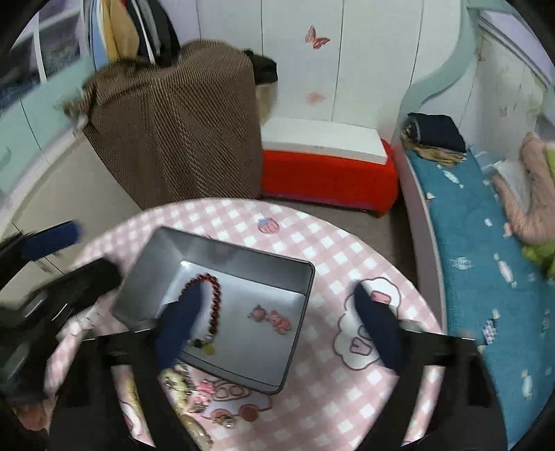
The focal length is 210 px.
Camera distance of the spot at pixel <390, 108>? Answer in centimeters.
The depth is 93.1 cm.
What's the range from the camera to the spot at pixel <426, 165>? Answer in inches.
I'd say 30.6 in.
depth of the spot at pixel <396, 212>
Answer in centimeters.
Somewhere near 114.4 cm.
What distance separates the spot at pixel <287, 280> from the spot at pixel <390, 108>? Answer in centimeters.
Best guess: 119.4 cm.
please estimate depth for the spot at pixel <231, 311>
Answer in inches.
It's 7.5 in away.
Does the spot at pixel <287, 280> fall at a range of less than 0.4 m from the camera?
Yes.
